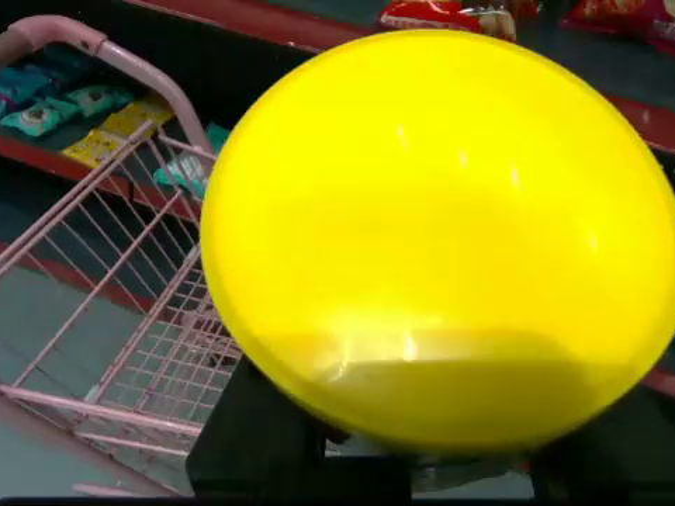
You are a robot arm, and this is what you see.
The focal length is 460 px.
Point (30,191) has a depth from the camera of 1634 mm.
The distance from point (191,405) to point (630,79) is 1127 mm.
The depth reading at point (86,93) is 1107 mm.
